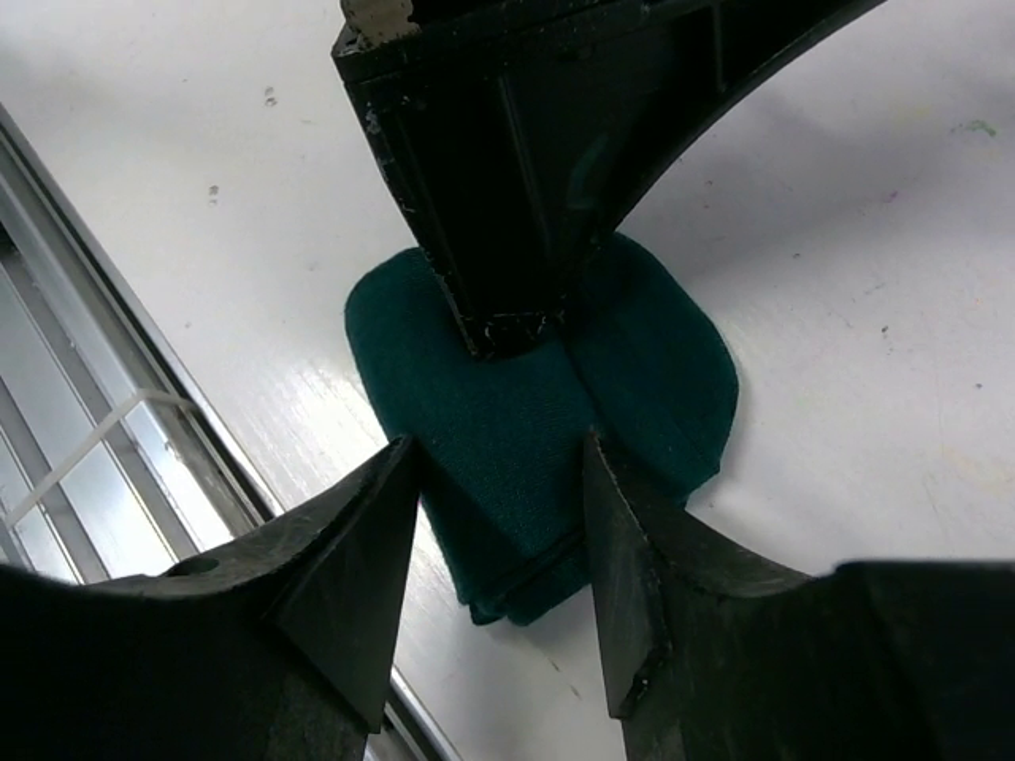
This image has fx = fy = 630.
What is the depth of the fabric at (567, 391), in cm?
16.0
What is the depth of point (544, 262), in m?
0.138
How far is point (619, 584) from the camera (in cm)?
8.9
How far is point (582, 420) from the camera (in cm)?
15.4
